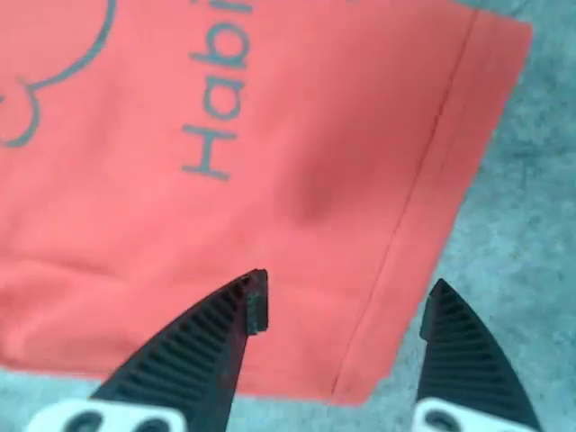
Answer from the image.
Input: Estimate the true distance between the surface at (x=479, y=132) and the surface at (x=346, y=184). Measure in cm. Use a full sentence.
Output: The vector from the surface at (x=479, y=132) to the surface at (x=346, y=184) has a length of 4.7 centimeters.
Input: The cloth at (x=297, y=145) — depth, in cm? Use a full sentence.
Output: Measured from the camera, the cloth at (x=297, y=145) is 13.4 centimeters away.
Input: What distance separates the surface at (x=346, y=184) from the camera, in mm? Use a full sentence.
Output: The camera sees the surface at (x=346, y=184) at a depth of 141 millimeters.
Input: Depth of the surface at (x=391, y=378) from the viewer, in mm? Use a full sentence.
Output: Measured from the camera, the surface at (x=391, y=378) is 186 millimeters away.
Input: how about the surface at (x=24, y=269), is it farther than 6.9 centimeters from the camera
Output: Yes.
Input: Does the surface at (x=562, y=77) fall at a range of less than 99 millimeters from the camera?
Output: No.
